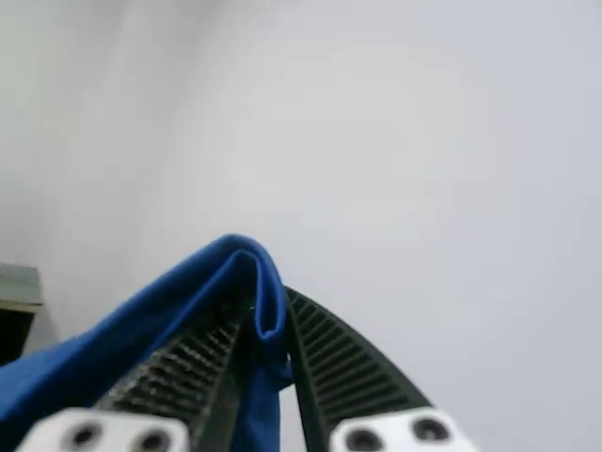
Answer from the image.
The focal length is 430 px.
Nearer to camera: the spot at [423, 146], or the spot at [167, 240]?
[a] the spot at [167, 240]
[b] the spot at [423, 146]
b
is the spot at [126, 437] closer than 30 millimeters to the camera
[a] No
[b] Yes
a
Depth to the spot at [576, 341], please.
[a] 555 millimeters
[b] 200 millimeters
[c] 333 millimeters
c
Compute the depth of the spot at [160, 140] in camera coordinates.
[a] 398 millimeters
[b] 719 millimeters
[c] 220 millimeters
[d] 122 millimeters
b
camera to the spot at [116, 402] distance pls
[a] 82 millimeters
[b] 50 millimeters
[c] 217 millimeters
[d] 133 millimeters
a
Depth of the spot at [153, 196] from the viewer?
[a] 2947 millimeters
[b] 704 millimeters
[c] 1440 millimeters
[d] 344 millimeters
b
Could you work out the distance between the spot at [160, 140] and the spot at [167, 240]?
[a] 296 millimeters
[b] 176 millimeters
b
